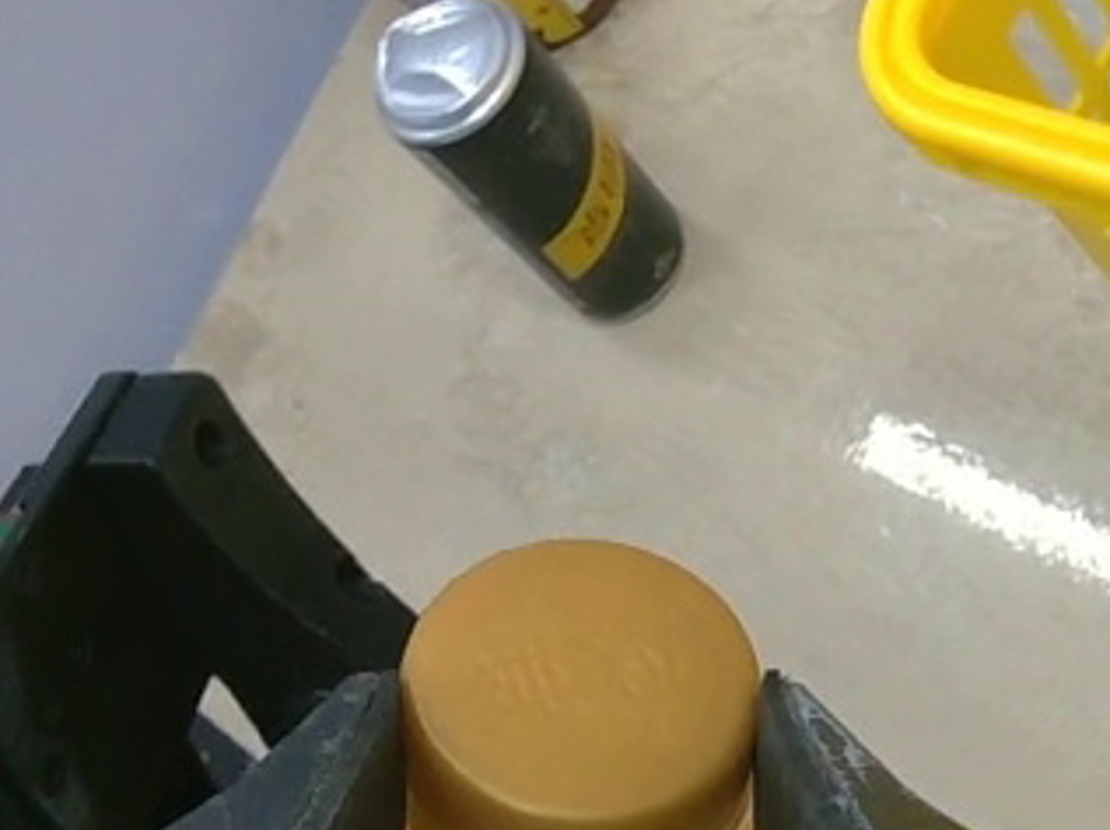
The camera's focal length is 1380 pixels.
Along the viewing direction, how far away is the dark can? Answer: 45.4cm.
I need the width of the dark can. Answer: 5.2cm.
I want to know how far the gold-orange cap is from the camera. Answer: 14.4cm.
